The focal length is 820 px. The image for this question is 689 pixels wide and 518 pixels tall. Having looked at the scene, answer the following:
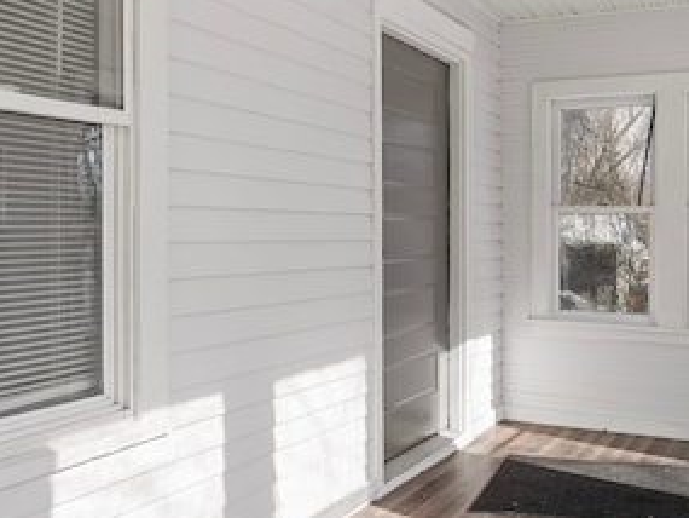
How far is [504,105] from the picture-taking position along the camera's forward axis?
5395 millimetres

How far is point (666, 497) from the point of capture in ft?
12.4

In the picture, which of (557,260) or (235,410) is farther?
(557,260)

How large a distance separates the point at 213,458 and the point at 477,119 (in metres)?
2.89

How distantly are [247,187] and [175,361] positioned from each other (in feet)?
2.29

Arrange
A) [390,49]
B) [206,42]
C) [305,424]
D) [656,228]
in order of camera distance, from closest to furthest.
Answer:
[206,42]
[305,424]
[390,49]
[656,228]

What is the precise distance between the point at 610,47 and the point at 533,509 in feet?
9.73

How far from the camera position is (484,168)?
5.16 metres

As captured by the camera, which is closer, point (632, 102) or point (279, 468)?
point (279, 468)

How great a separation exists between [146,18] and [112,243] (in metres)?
0.69

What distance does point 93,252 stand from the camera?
99.9 inches

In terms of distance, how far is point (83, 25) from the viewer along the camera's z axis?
8.21ft

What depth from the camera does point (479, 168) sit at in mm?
5080

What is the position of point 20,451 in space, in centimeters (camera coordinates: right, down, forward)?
(-83, 50, 230)

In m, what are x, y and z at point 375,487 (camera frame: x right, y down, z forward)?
(0.16, 1.09, 3.95)

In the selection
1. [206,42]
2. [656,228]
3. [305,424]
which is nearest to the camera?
[206,42]

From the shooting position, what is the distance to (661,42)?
16.0ft

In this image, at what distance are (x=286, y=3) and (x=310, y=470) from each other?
1.89 metres

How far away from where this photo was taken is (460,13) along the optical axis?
480 cm

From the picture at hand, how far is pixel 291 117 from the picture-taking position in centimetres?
331

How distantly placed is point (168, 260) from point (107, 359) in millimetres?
353

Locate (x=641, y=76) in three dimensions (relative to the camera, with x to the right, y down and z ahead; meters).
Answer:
(1.87, -1.15, 4.94)

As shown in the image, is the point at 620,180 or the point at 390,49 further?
the point at 620,180
